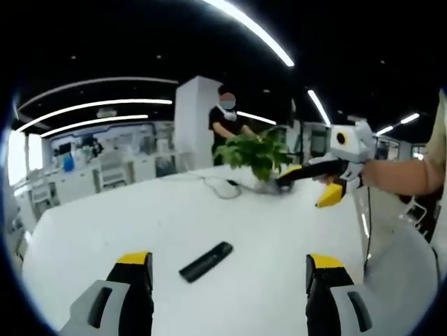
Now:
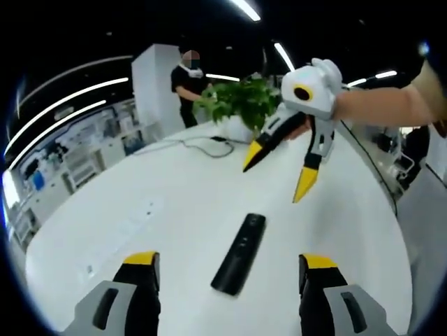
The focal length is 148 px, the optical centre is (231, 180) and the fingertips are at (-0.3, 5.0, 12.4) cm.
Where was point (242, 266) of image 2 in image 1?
[205, 269]
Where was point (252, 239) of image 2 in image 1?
[219, 258]
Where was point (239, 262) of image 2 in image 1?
[204, 266]
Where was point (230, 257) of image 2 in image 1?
[201, 261]
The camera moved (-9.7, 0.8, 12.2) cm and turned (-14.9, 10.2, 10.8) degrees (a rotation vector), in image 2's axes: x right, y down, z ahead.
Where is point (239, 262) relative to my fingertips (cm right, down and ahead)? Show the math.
Same point in image 1: (204, 266)
Lens distortion: too large to triangulate
Depth ≈ 18.7 cm
Right of the camera ≈ 1.2 cm
Down from the camera ≈ 11.6 cm
Offset = (right, down, depth) - fingertips = (1.2, 11.6, 18.7) - (-0.3, 5.0, 12.4) = (1.5, 6.6, 6.3) cm
If I closed now, would that point be between the fingertips? no
